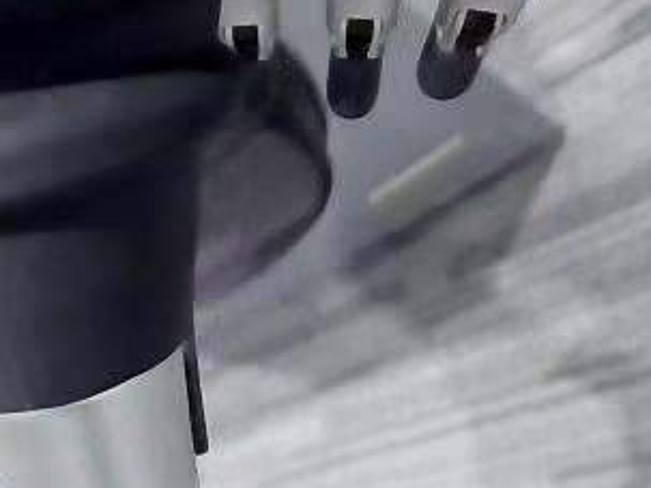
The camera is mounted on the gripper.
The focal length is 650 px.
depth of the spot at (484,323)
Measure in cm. Approx. 65.0 centimeters.
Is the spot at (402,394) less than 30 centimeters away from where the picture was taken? Nope.
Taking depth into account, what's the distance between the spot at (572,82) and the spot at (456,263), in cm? Approx. 19.3 centimeters.
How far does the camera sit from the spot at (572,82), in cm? Approx. 61.8 centimeters.
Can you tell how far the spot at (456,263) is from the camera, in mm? Approx. 667 millimeters.
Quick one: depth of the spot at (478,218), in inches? Approx. 25.9 inches.
